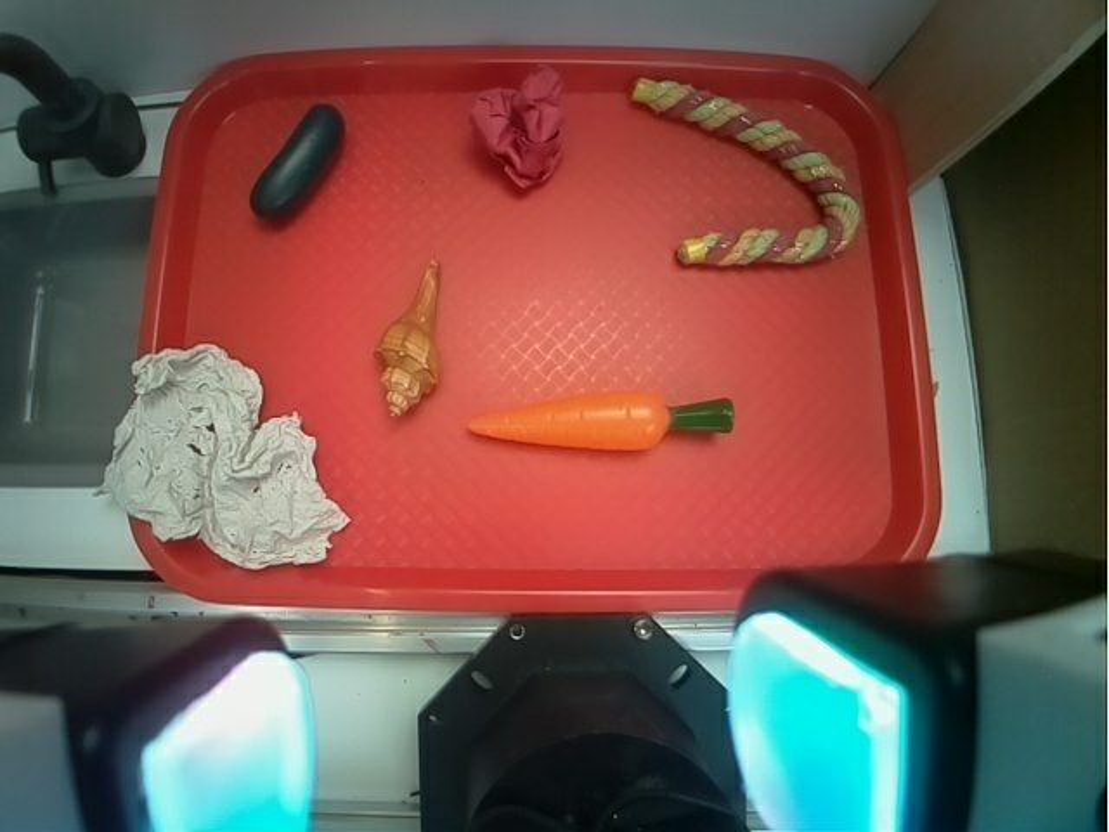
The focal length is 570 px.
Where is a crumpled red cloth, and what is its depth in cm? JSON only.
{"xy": [524, 127], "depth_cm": 28.7}
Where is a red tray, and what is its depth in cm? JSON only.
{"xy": [901, 435], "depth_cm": 29.2}
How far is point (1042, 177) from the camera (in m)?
0.259
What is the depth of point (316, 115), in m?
0.295
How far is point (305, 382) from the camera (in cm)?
29.5
